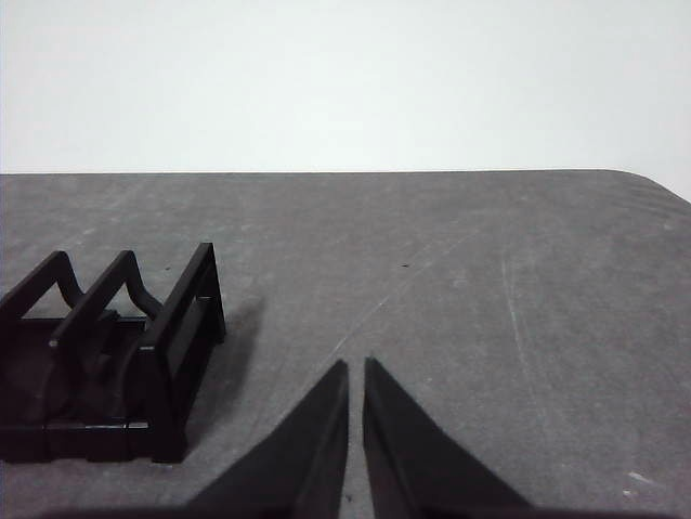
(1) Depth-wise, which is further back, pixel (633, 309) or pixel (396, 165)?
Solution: Pixel (396, 165) is further away.
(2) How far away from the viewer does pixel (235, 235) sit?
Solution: Estimated at 20.9 in.
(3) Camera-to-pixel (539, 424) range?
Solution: Roughly 11.5 in from the viewpoint.
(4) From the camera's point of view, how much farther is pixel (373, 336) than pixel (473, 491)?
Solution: Estimated 11.9 in.
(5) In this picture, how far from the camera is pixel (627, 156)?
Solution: That's 28.4 in.
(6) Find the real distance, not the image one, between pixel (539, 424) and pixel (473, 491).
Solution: Around 10.0 in, point to point.
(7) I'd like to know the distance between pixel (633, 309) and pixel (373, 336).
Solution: approx 8.6 in
